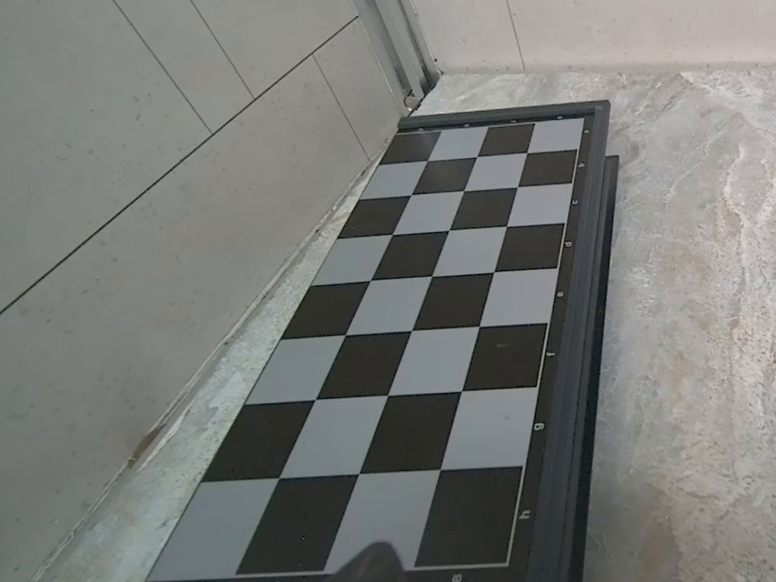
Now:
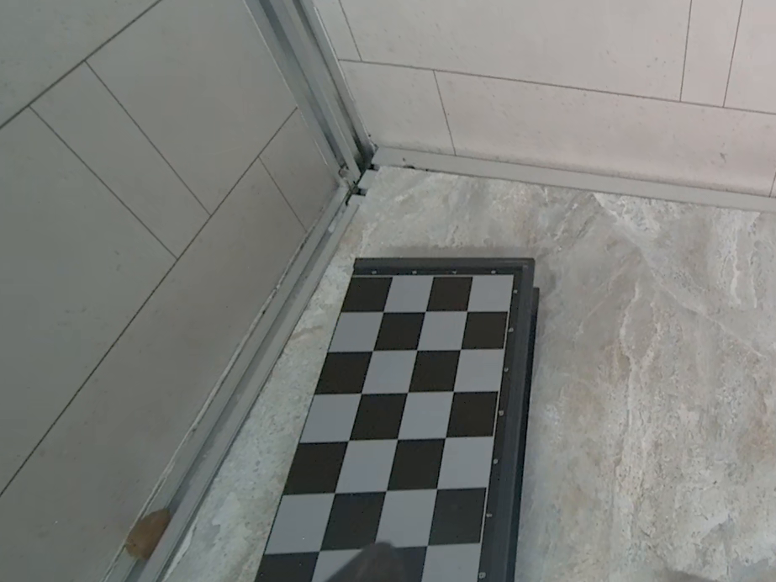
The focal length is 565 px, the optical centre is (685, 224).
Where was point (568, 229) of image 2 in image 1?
[652, 104]
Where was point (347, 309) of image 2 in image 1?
[385, 162]
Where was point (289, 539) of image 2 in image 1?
[279, 389]
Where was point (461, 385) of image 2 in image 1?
[516, 220]
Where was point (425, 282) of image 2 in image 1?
[479, 132]
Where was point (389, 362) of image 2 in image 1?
[429, 204]
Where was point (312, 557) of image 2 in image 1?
[305, 406]
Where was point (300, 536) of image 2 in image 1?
[294, 385]
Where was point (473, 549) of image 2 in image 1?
[527, 395]
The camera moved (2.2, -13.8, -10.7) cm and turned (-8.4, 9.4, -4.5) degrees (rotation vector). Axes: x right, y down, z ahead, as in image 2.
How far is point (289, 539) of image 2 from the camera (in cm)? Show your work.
Match in image 1: (279, 389)
Lens distortion: small, but non-square pixels can throw off triangulation
Estimated depth ~ 29.1 cm
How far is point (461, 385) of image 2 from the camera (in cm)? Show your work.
Match in image 1: (516, 220)
Lens distortion: small, but non-square pixels can throw off triangulation
Estimated depth ~ 34.7 cm
